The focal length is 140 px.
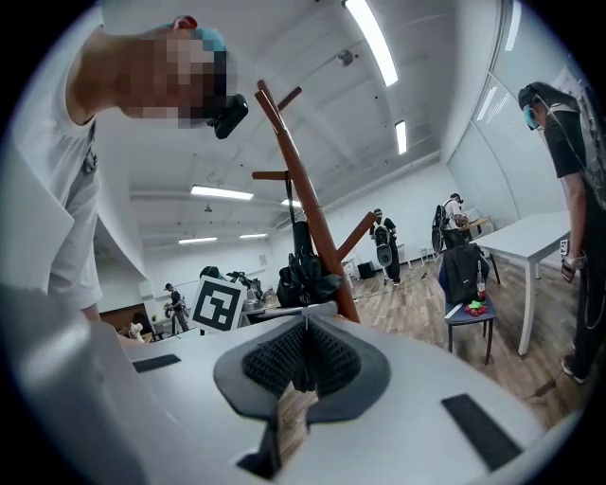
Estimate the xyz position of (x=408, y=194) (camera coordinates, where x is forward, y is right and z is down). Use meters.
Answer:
(3.808, 3.266, -1.525)

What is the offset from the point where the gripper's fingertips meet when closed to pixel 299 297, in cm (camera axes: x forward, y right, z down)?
(8.2, -0.1, 2.3)

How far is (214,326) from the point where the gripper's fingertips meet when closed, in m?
0.106

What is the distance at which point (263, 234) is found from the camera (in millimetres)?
6263

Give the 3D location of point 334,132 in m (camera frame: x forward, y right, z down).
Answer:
(3.037, 0.745, -2.800)

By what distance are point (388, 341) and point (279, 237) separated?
6.525 metres

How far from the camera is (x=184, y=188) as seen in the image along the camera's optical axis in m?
2.854

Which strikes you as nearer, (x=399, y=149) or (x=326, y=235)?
(x=326, y=235)

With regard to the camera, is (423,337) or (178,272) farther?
(178,272)

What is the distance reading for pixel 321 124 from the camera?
273.2 centimetres

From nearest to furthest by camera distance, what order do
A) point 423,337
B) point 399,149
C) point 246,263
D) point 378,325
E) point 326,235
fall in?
point 326,235, point 423,337, point 378,325, point 399,149, point 246,263

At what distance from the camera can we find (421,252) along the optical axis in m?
3.674

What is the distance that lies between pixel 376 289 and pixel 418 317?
74.01 inches

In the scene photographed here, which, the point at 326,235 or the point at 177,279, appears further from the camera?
the point at 177,279

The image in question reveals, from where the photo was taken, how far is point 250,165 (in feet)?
10.468

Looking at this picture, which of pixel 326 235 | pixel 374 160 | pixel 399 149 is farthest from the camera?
pixel 374 160

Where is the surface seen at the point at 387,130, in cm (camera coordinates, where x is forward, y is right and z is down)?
(312.3, 236.9, -323.7)

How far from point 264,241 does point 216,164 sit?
4.133 meters

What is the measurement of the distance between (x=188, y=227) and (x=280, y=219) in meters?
3.707

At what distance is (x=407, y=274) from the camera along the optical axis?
11.198 feet

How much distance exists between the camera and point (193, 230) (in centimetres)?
453.2

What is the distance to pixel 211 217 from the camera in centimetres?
441.9

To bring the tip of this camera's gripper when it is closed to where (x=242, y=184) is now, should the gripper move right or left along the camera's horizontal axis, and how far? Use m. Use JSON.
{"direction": "left", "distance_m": 1.783}

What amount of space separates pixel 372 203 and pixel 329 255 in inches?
201.85

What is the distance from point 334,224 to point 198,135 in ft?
16.333

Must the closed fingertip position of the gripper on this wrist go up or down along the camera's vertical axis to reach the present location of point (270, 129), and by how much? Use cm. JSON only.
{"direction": "up", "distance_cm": 238.7}

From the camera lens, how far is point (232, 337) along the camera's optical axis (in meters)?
0.065
